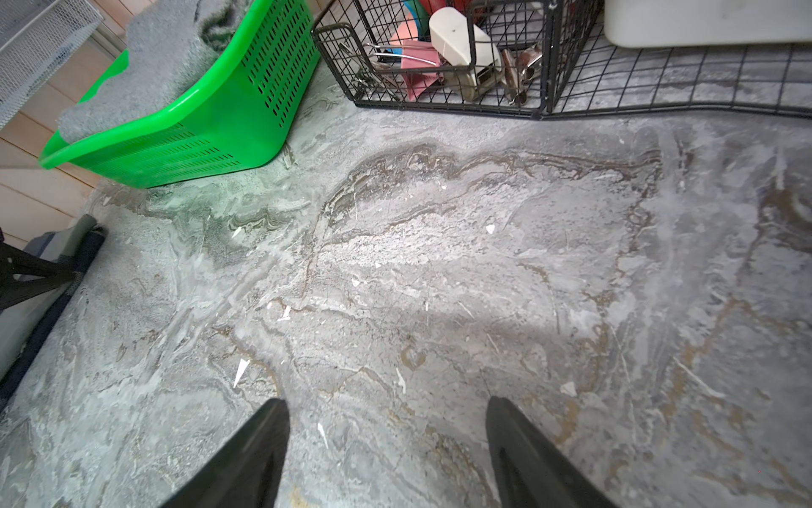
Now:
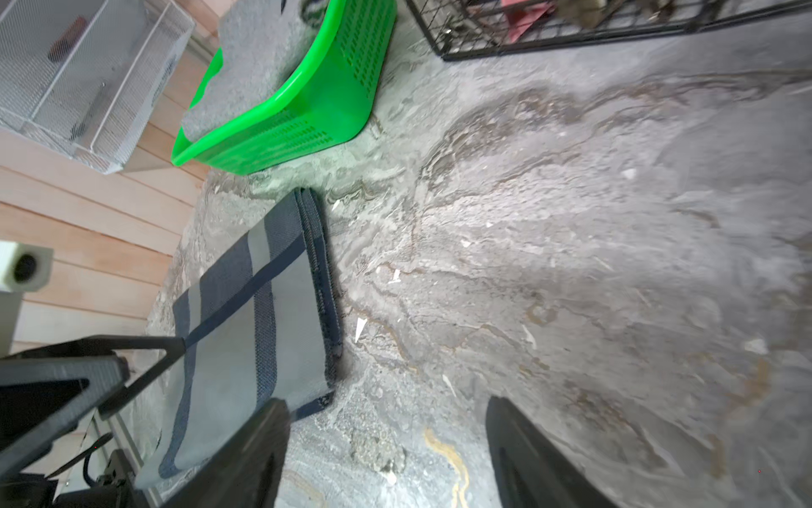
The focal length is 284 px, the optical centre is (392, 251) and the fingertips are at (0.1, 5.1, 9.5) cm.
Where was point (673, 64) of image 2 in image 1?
[525, 142]
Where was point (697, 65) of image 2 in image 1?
[540, 145]
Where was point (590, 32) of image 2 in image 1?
[469, 104]
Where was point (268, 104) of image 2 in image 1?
[157, 117]
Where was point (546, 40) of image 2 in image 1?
[437, 104]
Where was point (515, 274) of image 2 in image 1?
[395, 316]
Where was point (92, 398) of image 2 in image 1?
out of view
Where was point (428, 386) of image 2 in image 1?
[302, 436]
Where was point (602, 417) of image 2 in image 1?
[455, 462]
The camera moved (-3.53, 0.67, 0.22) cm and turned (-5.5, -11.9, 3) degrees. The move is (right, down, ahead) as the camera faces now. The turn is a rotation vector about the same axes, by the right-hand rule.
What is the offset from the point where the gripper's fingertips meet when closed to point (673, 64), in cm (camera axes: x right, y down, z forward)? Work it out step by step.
Match in image 1: (525, 142)
Lens distortion: small
Corrected for the turn = (525, 142) rotated by (5.5, 11.9, -3) degrees = (607, 82)
Shift in x = 607 − 673 = -66 px
Pixels from centre = 607 − 392 = 215 px
Depth = (focal length × move right − pixels from centre × move ahead) / shift = (284 × (-3.53) − 215 × 0.22) / (-66) = (-1002.52 − 47.3) / (-66) = -1049.82 / (-66) = 15.9 cm
Right of the camera ≈ 15.8 cm
Down from the camera ≈ -9.7 cm
Offset = (right, down, depth) − fingertips = (15.8, -9.7, 15.9) − (0.1, 5.1, 9.5) = (15.7, -14.8, 6.4) cm
Would closing now pinch that exact spot? no
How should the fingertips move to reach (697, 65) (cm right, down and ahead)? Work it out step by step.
Match in image 1: (540, 145)
Lens distortion: small
Corrected for the turn = (540, 145) rotated by (5.5, 11.9, -3) degrees = (627, 83)
Shift in x = 627 − 697 = -70 px
Pixels from centre = 627 − 392 = 235 px
Depth = (focal length × move right − pixels from centre × move ahead) / shift = (284 × (-3.53) − 235 × 0.22) / (-70) = (-1002.52 − 51.7) / (-70) = -1054.22 / (-70) = 15.1 cm
Right of the camera ≈ 16.3 cm
Down from the camera ≈ -9.2 cm
Offset = (right, down, depth) − fingertips = (16.3, -9.2, 15.1) − (0.1, 5.1, 9.5) = (16.2, -14.3, 5.6) cm
Would closing now pinch that exact spot? no
